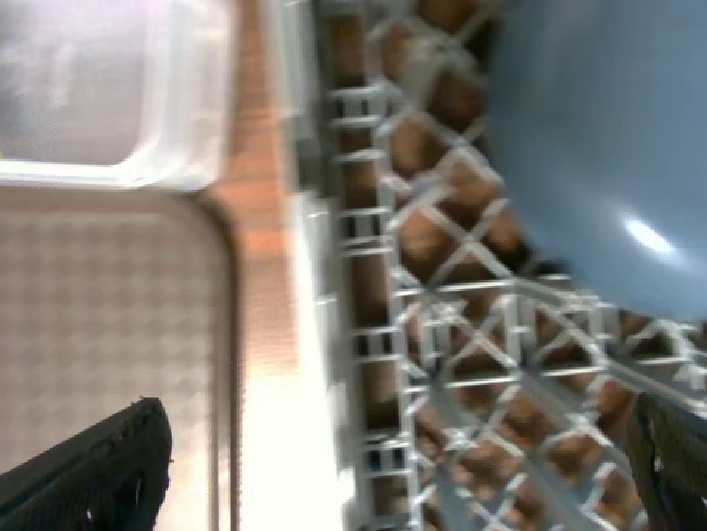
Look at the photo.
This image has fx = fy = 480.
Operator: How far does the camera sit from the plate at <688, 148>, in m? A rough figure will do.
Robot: about 0.17 meters
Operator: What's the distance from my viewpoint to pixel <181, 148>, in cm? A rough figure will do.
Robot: about 22 centimeters
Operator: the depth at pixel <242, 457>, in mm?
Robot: about 292 millimeters
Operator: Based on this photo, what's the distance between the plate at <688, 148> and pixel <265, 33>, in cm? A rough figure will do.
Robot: about 23 centimeters
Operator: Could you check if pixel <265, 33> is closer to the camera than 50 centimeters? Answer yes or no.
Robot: yes
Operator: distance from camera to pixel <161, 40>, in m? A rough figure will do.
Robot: about 0.28 meters
